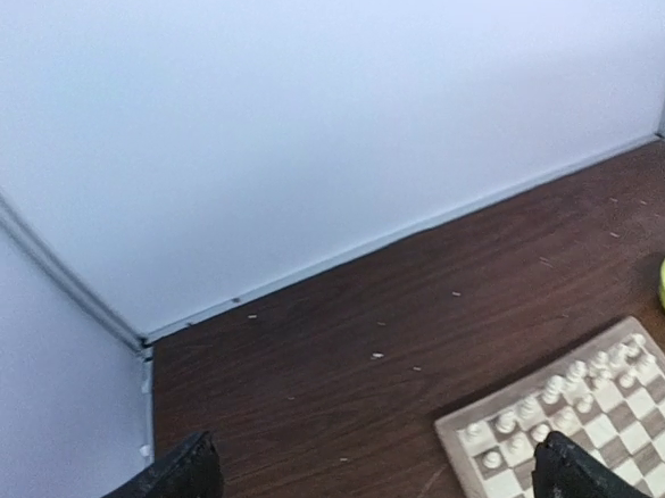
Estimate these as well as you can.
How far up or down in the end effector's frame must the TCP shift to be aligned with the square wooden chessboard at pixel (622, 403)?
In the gripper's own frame, the vertical correction needed to align with the square wooden chessboard at pixel (622, 403) is 8.0 in down.
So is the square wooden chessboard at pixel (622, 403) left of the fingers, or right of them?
For the square wooden chessboard at pixel (622, 403), it's right.
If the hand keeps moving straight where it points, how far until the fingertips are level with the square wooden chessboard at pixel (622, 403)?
The square wooden chessboard at pixel (622, 403): 7.5 in.
